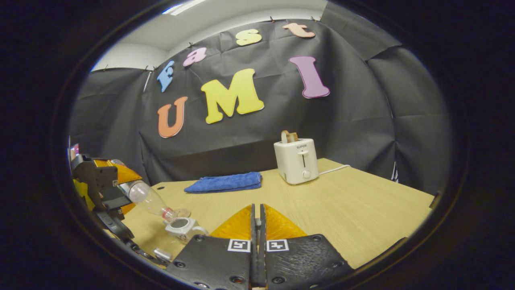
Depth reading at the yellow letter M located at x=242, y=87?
653 millimetres
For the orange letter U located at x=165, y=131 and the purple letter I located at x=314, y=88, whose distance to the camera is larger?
The orange letter U
